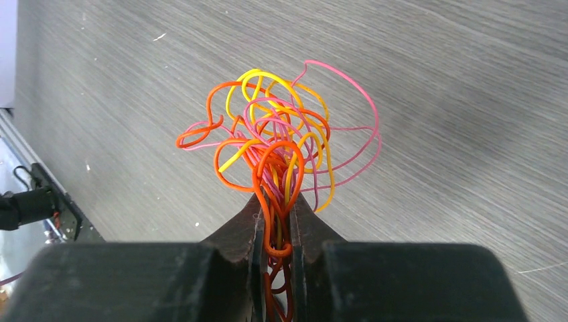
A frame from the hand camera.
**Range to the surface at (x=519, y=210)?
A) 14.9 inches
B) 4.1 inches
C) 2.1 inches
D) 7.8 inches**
D) 7.8 inches

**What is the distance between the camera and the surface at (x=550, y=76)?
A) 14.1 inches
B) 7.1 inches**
B) 7.1 inches

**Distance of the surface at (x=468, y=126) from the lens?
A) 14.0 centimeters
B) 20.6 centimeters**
B) 20.6 centimeters

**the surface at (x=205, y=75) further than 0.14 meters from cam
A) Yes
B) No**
A) Yes

